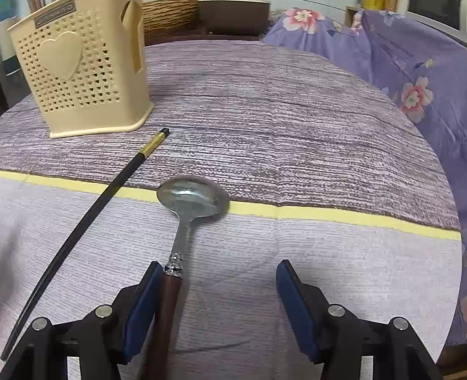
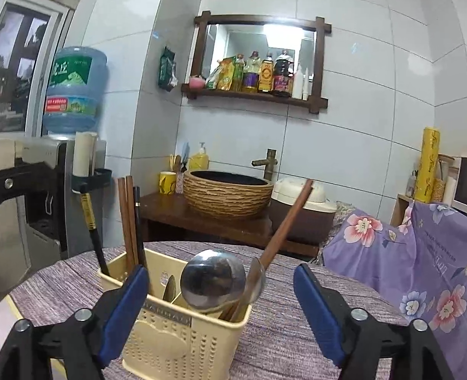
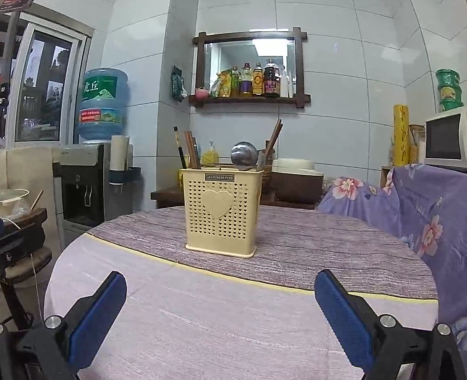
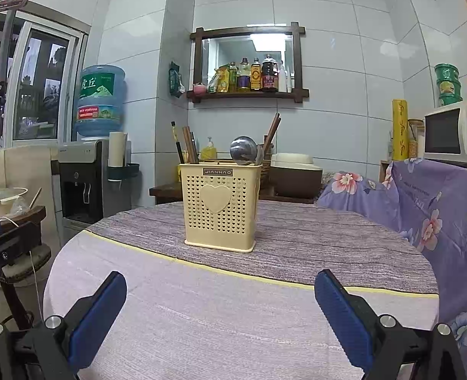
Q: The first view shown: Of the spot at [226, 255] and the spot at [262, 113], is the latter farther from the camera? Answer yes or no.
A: Yes.
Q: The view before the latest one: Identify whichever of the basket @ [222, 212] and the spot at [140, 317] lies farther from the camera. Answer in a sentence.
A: Between the basket @ [222, 212] and the spot at [140, 317], the greater distance from the camera belongs to the basket @ [222, 212].
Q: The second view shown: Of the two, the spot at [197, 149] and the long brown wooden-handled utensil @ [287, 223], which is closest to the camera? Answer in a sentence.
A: When the spot at [197, 149] and the long brown wooden-handled utensil @ [287, 223] are compared by distance to the camera, the closer is the long brown wooden-handled utensil @ [287, 223].
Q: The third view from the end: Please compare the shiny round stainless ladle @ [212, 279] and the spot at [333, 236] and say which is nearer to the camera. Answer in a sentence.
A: Between the shiny round stainless ladle @ [212, 279] and the spot at [333, 236], the one more in the foreground is the shiny round stainless ladle @ [212, 279].
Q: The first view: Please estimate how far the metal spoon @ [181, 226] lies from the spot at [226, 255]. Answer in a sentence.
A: From the metal spoon @ [181, 226] to the spot at [226, 255] it is 3.1 centimetres.
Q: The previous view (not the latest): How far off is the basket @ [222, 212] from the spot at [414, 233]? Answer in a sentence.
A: The Euclidean distance from the spot at [414, 233] to the basket @ [222, 212] measures 84.7 centimetres.
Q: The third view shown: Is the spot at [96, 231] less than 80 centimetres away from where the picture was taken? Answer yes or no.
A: Yes.
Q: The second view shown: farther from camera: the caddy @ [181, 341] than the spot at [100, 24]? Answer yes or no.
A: No.
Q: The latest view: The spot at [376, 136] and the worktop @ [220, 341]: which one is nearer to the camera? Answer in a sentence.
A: Of the spot at [376, 136] and the worktop @ [220, 341], the camera is closer to the worktop @ [220, 341].
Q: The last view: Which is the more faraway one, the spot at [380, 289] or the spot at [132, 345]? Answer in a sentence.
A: Looking at the spot at [380, 289] and the spot at [132, 345], the one further back is the spot at [380, 289].
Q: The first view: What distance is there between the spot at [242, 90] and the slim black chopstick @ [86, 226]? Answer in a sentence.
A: The vector from the spot at [242, 90] to the slim black chopstick @ [86, 226] has a length of 23.8 centimetres.
